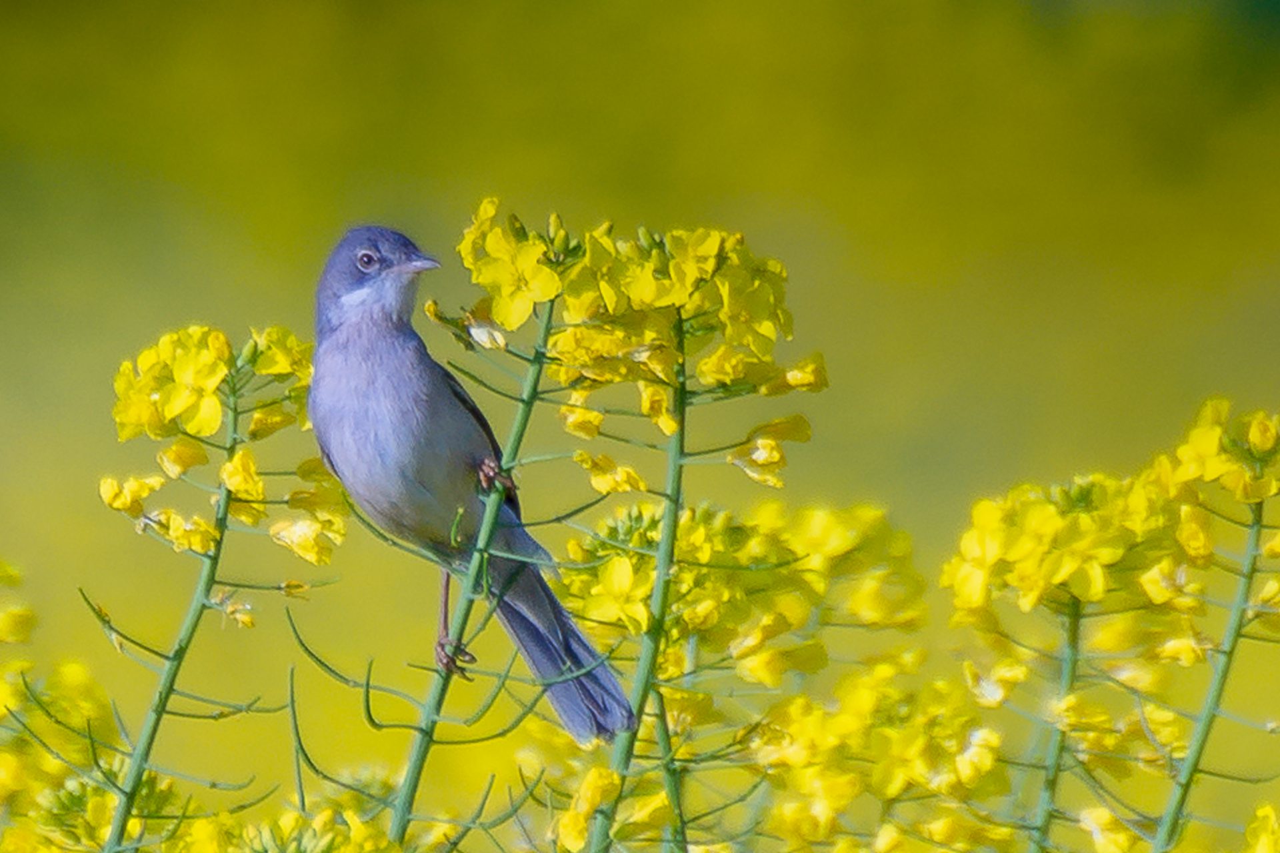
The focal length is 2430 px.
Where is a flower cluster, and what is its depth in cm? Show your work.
Pixel: (641, 321)
Endpoints: (461, 256), (826, 382)
Span in the image = sqrt((826 - 461)^2 + (382 - 256)^2) = 386 px
Physical span: about 7.9 cm
Depth = focal length * physical span / span in the image = 2430 * 7.9 / 386 = 49.7 cm
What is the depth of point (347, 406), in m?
0.634
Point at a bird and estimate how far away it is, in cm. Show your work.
Pixel: (438, 467)
Endpoints: (327, 264), (592, 740)
Span in the image = sqrt((592 - 327)^2 + (740 - 264)^2) = 545 px
Physical span: about 14.2 cm
Depth = focal length * physical span / span in the image = 2430 * 14.2 / 545 = 63.3 cm
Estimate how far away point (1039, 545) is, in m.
0.504
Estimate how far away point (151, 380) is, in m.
0.519
